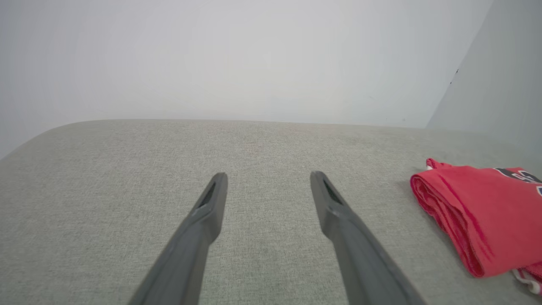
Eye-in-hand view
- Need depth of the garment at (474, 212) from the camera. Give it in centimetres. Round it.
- The garment at (474, 212) sits about 21 cm away.
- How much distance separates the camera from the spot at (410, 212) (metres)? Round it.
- I'd estimate 0.24 m.
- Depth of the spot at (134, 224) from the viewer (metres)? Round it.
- The camera is 0.20 m from the spot at (134, 224).
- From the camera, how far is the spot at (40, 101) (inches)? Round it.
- Looks like 19 in.
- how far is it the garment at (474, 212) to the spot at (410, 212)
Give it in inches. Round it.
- 2 in or so.
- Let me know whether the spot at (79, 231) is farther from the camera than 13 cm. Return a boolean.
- true
